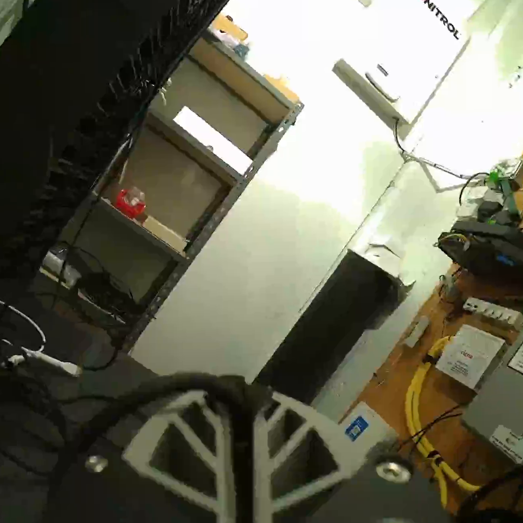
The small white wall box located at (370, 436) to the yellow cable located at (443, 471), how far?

11.0 inches

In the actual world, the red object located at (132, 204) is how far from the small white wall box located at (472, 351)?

About 49.5 inches apart.

